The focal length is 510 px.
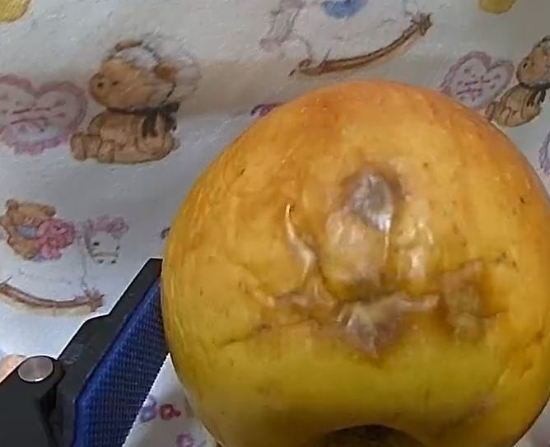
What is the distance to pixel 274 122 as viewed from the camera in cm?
8.9

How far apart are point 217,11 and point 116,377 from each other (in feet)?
0.264

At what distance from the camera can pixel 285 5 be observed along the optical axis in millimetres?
111

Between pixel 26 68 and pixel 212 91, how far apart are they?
0.047 meters

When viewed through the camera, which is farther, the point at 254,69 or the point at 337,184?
the point at 254,69

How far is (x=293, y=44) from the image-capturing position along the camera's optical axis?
0.393 feet

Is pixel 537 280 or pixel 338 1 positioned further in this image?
pixel 338 1

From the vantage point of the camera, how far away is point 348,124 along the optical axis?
0.082 meters

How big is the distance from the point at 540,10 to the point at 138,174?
13.2 cm

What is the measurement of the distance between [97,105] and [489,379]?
104 mm

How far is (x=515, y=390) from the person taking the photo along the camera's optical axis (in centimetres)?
7.6

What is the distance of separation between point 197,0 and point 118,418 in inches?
3.47

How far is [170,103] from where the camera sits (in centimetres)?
12.3

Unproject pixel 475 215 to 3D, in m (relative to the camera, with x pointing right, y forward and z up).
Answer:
(0.031, 0.074, 0.001)

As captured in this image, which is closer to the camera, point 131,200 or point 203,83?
point 203,83

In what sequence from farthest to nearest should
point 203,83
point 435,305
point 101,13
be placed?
point 203,83 → point 101,13 → point 435,305

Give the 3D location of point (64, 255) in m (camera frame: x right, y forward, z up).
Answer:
(-0.066, 0.149, -0.012)

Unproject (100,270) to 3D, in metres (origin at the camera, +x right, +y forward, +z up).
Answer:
(-0.056, 0.156, -0.017)

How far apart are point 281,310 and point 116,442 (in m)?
0.043

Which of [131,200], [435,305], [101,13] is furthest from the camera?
[131,200]

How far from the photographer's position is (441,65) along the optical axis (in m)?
0.139

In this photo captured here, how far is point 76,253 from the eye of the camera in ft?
0.490

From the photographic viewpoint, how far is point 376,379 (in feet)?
0.232
